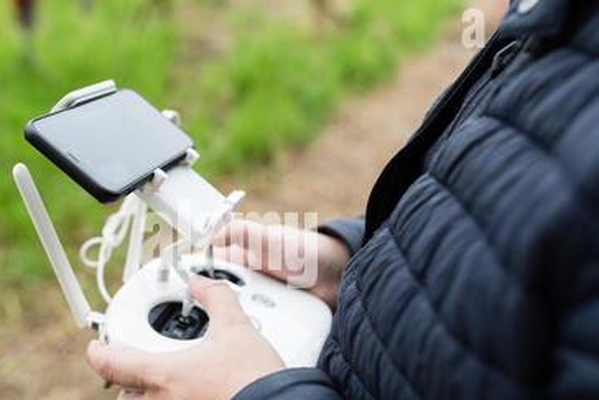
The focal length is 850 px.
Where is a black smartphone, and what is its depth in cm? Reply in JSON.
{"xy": [109, 142], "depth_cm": 57.9}
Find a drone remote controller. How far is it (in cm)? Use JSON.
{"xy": [168, 275], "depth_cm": 63.8}
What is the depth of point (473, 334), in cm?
43.5
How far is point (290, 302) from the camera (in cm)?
63.9
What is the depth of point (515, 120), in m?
0.448
